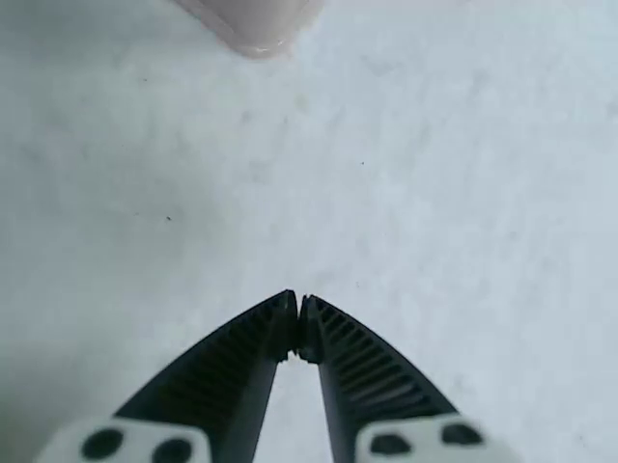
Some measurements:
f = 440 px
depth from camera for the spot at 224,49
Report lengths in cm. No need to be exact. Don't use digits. Twenty-one centimetres.
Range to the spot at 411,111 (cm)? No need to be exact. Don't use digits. Twenty-three centimetres.
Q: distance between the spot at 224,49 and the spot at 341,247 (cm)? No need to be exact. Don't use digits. Eleven centimetres.
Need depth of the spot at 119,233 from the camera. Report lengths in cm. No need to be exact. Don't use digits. Nineteen centimetres.
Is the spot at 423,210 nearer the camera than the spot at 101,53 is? No.
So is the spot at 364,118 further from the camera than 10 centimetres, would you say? Yes.
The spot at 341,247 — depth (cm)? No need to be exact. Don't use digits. Twenty-one centimetres.
